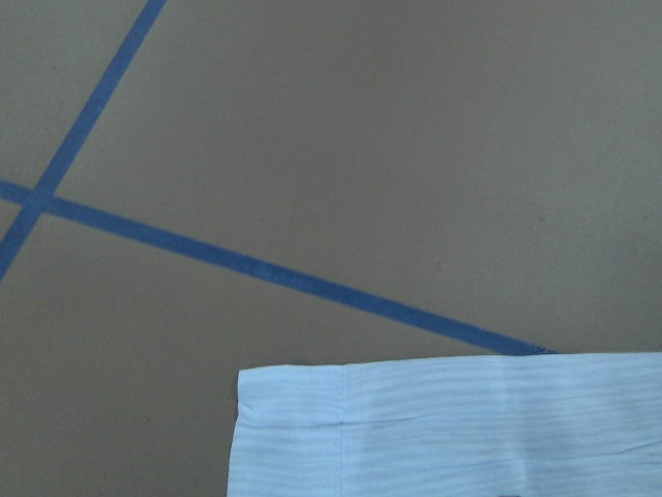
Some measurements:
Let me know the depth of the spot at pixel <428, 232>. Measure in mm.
About 260 mm
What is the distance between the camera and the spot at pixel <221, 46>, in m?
About 0.288 m
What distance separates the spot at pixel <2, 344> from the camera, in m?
About 0.213 m
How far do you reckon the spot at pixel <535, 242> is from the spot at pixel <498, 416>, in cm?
About 9.8 cm
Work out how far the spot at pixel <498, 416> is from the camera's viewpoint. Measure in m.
About 0.227 m
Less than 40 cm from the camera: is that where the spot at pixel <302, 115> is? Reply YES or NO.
YES
